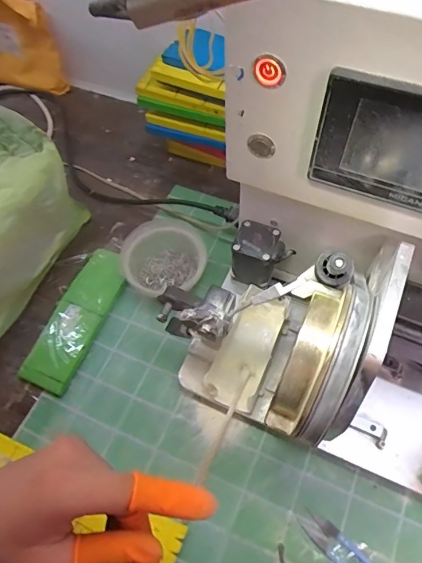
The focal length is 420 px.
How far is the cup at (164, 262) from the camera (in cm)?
51.7
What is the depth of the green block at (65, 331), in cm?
50.0
